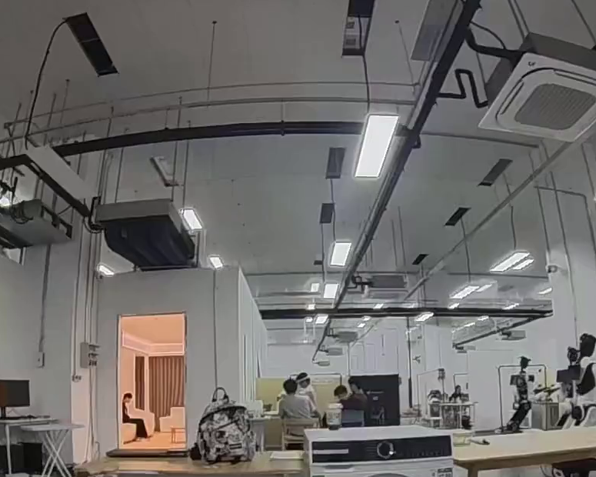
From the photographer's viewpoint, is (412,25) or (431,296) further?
(431,296)

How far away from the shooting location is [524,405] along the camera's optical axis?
19.305ft

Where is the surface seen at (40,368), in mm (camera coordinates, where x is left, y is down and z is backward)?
(3817, 1683, -5536)

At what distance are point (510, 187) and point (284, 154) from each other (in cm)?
456.2

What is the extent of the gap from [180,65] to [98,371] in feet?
15.41

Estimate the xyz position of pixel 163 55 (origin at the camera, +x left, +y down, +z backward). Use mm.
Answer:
(1704, -2509, -5451)

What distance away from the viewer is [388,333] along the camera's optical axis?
843.5 centimetres

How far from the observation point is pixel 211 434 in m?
1.75

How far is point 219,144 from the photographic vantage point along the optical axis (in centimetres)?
759.9

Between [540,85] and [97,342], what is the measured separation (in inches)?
263.73

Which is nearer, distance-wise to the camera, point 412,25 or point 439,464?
point 439,464

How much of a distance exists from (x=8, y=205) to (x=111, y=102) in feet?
6.72

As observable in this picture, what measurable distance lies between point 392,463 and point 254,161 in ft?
23.12

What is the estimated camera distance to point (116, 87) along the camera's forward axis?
19.377 feet

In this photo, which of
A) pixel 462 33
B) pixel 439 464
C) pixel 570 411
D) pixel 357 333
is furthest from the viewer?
pixel 357 333

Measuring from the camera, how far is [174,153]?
7654mm

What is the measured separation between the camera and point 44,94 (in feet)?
18.88

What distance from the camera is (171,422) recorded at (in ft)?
20.35

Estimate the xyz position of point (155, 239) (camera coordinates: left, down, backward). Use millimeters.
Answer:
(1971, -46, -5983)

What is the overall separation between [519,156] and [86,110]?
7313mm

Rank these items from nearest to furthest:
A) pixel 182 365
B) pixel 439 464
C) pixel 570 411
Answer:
pixel 439 464 < pixel 570 411 < pixel 182 365

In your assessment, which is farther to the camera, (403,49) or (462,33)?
(403,49)

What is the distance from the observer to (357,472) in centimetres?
148.3
